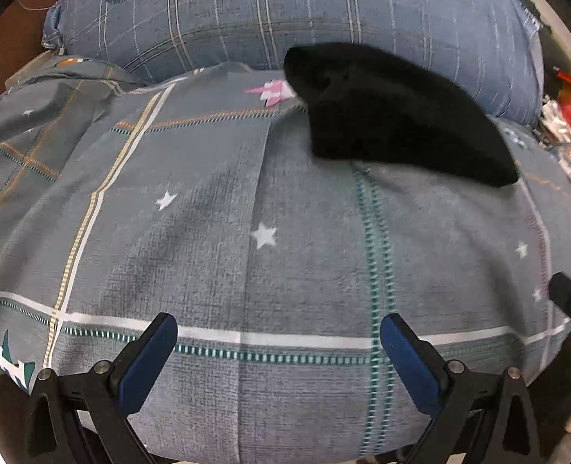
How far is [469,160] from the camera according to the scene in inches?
6.33

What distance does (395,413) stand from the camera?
0.334ft

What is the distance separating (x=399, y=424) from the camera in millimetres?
100

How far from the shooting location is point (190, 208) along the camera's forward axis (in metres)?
0.155

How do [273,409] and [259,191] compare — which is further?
[259,191]

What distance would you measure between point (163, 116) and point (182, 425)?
0.292 metres

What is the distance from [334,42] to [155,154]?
0.628ft

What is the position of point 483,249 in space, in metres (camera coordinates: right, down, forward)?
(0.160, 0.012, 0.145)

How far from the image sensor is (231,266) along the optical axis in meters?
0.136

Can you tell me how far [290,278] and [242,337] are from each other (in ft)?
0.140

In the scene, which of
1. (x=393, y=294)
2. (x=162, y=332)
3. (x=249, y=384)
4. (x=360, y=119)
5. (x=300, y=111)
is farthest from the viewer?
(x=300, y=111)

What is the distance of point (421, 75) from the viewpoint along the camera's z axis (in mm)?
167

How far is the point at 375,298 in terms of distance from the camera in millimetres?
130

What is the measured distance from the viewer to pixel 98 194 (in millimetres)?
167

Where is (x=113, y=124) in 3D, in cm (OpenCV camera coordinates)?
(-23.6, -15.4, 24.5)

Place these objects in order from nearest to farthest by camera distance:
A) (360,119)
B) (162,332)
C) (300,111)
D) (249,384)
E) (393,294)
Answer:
(162,332) < (249,384) < (393,294) < (360,119) < (300,111)

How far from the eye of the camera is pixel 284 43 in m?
0.331

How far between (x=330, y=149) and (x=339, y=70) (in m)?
0.069

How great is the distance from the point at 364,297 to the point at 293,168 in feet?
0.331

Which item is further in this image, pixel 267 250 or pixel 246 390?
pixel 267 250

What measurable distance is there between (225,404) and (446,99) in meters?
0.298

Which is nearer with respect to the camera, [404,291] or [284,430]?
[284,430]

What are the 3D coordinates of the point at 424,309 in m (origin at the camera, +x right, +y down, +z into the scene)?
(0.088, 0.047, 0.127)
